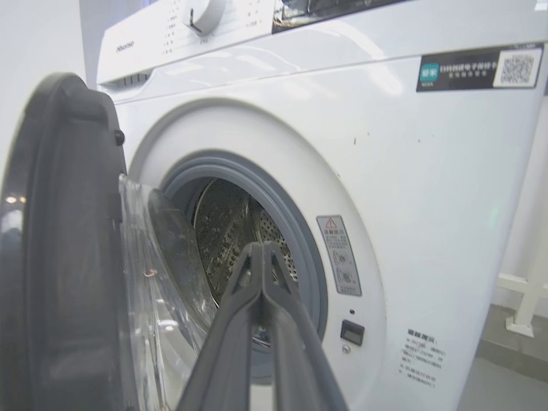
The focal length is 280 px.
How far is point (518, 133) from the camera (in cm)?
16.0
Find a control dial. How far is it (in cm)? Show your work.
Location: (204, 14)
Edge pixels: (184, 18), (221, 18)
Size in the image = 221 - 184 = 37 px
Physical size ≈ 3.9 cm
Distance from the camera = focal length · physical size / size in the image = 280 · 3.9 / 37 = 29.5 cm
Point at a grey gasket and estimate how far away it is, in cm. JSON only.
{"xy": [241, 167], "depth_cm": 30.7}
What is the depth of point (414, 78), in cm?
18.6
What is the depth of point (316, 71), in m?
0.225
